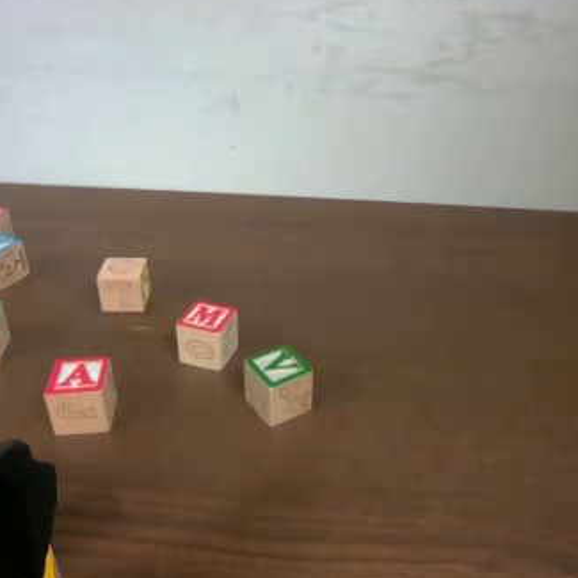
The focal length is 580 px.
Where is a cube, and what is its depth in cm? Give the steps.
Location: (205, 328)
Endpoints: (207, 303), (207, 367)
Size in pixels = 367 − 303 = 64 px
Real size ≈ 4.1 cm
Depth = focal length × real size / size in pixels = 580 × 4.1 / 64 = 37.2 cm
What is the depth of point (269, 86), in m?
0.568
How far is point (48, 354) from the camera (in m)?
0.379
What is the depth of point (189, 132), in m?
0.593
